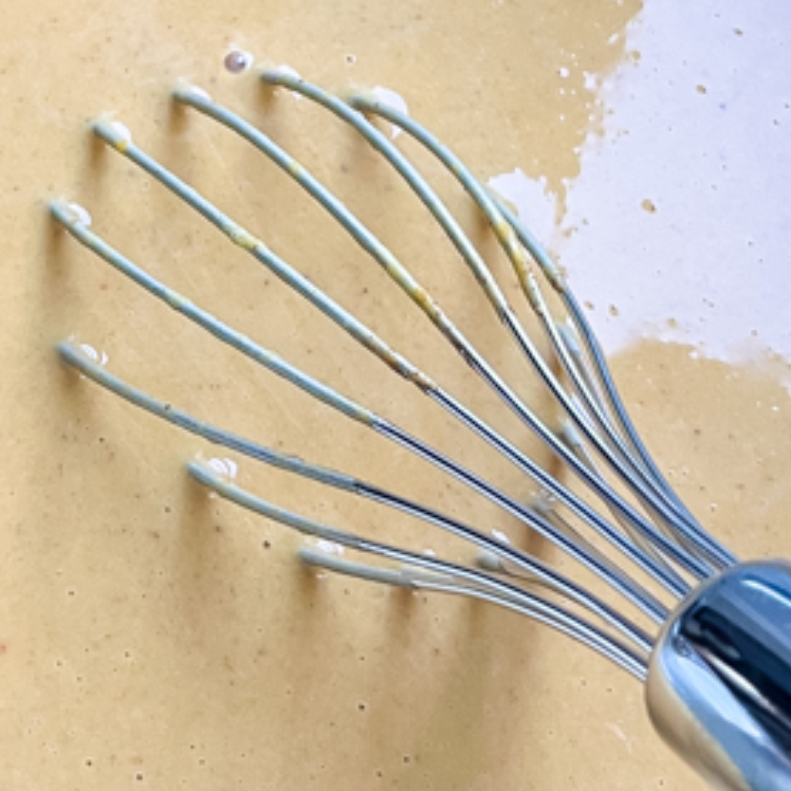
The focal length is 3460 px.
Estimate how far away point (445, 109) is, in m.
0.382
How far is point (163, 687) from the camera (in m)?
0.371
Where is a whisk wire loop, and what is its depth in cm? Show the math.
Position in the image: (559, 462)
Edge pixels: (98, 120), (667, 616)
Apparent size = √((667 − 98)² + (616 − 120)²) = 755 px
True size ≈ 8.0 cm
Distance from the camera = focal length × true size / apparent size = 3460 × 8.0 / 755 = 36.7 cm
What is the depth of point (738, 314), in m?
0.381
